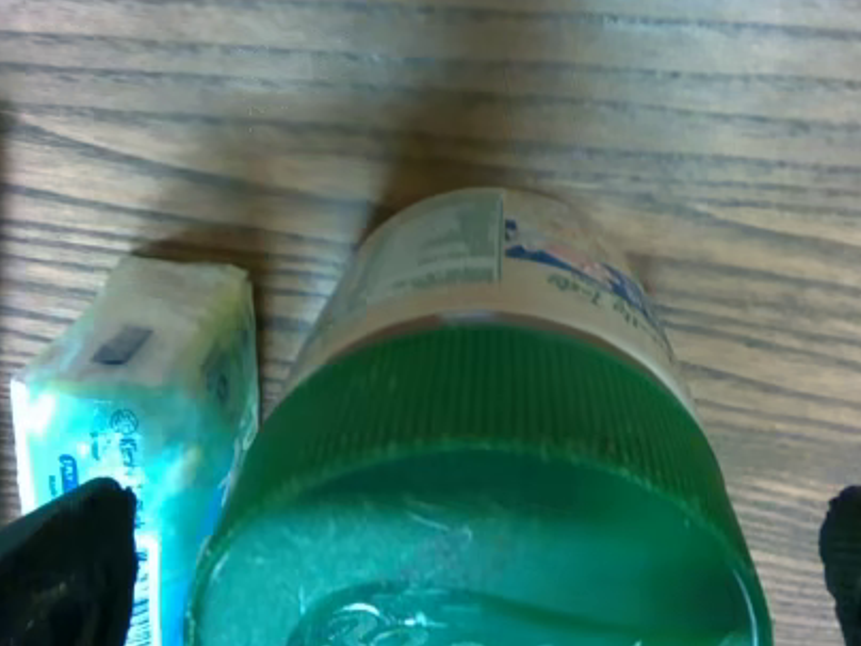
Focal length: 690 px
How far to the side of the end effector does the smaller teal packet seen at (141, 410) lie?
5.4 cm left

Measure the gap from the fingertips to the lid seen at (484, 506).
3.0 cm

How far must the end effector move forward until its tips are level with the smaller teal packet seen at (141, 410)?
1.5 cm

